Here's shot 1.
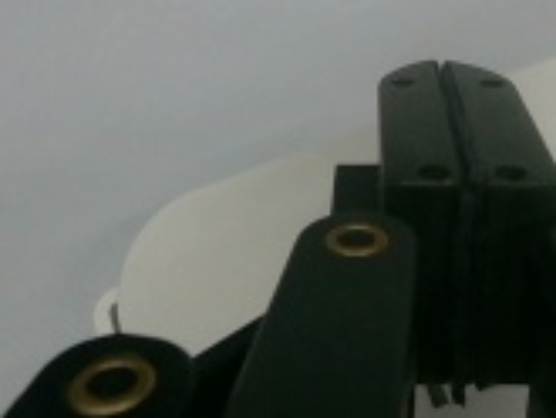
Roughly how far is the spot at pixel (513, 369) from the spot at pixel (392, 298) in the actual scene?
26 mm
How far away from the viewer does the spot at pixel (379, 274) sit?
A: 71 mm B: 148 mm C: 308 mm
A
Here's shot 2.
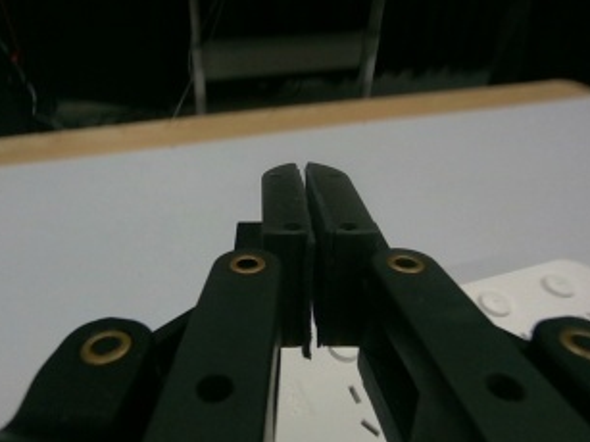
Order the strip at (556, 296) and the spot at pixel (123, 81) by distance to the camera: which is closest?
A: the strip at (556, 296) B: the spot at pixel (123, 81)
A
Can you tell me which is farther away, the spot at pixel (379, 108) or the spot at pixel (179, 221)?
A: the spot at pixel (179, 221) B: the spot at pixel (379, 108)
B
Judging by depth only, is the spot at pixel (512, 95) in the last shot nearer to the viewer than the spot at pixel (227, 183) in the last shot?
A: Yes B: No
B
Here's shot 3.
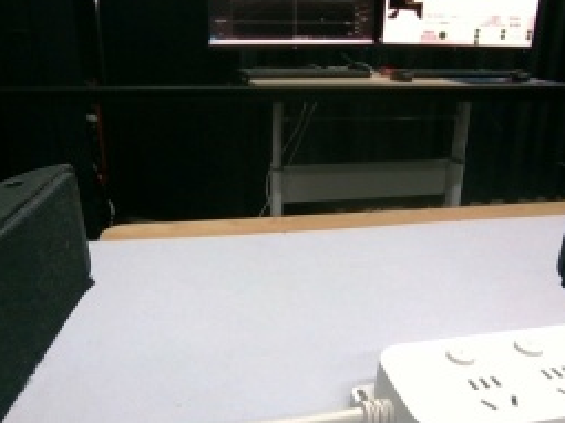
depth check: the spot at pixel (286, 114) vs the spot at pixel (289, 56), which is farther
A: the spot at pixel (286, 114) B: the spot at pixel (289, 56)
A
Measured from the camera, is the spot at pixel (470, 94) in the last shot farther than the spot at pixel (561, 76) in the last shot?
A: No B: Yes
A
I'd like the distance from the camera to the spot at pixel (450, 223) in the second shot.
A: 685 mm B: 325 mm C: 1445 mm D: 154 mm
B
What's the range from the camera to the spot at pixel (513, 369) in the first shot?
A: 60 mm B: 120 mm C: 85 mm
C
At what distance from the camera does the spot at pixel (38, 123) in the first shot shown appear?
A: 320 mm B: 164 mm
B
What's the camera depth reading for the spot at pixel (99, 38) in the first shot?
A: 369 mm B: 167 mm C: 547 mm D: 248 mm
B
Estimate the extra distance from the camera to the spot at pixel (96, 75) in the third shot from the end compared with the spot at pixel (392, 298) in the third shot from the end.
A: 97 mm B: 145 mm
A
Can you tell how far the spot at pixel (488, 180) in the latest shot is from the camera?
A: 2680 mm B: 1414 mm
A
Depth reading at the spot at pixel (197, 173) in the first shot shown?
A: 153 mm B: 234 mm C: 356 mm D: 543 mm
A
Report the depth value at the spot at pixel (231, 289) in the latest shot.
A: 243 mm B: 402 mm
B
